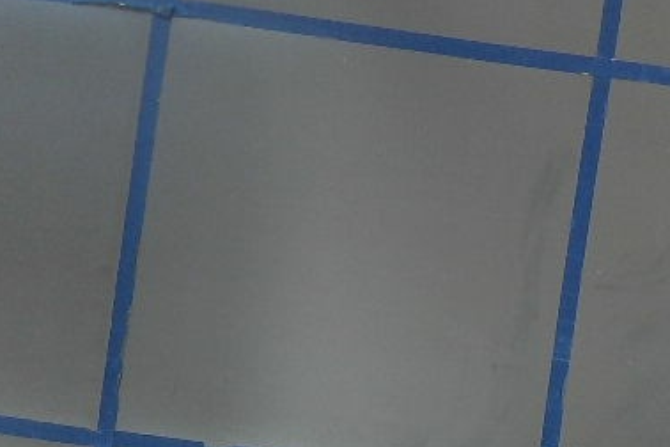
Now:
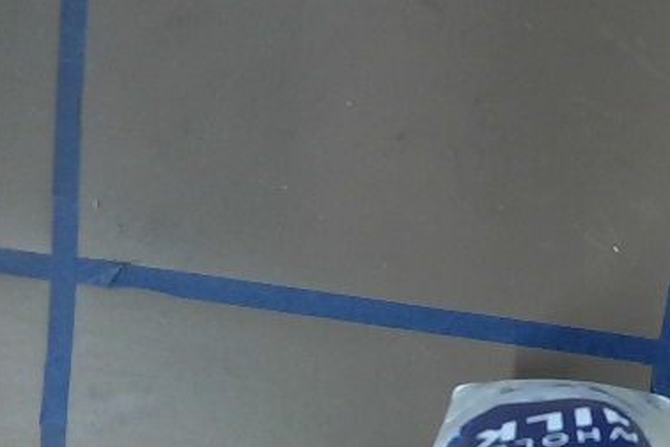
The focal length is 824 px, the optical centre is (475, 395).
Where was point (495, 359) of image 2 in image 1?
out of view
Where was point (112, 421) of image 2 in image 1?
out of view
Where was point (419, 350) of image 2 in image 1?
out of view
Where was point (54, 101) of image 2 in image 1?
[546, 386]
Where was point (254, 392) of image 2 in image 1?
out of view
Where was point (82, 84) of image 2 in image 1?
[567, 374]
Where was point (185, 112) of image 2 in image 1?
[635, 393]
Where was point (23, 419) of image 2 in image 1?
out of view
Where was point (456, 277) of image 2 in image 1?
out of view
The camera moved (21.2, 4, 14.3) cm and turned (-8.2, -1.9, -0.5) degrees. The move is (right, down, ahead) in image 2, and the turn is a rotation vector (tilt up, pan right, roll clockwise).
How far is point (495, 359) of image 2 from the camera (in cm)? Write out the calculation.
Same point in image 1: out of view, so can't triangulate
Estimated depth ≈ 32.0 cm
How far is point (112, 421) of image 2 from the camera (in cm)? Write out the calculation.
Same point in image 1: out of view, so can't triangulate
Estimated depth ≈ 32.8 cm
